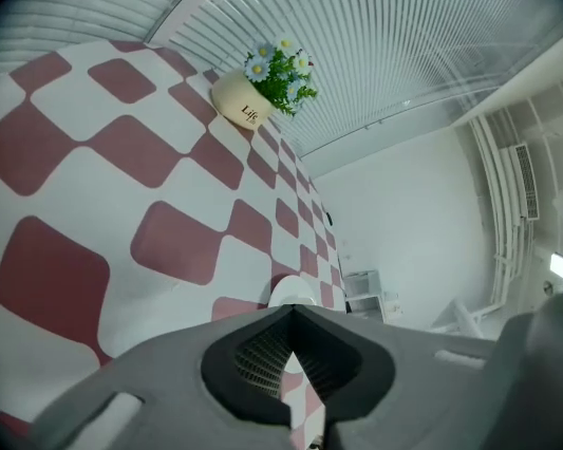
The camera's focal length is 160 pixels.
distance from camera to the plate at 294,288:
26 cm
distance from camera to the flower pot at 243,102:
24 cm
